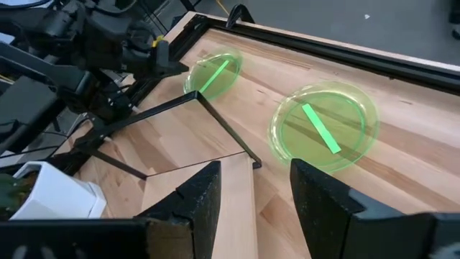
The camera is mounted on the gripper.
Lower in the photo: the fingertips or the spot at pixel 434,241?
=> The spot at pixel 434,241 is lower in the photo.
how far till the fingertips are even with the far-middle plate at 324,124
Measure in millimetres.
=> About 239 millimetres along the axis.
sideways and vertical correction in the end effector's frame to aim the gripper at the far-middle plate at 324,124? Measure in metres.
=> In the gripper frame, pointing the fingers straight at the far-middle plate at 324,124 calls for a shift of 0.125 metres right and 0.060 metres down.
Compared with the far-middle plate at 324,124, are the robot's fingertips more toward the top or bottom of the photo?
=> The robot's fingertips are closer to the bottom edge than the far-middle plate at 324,124.
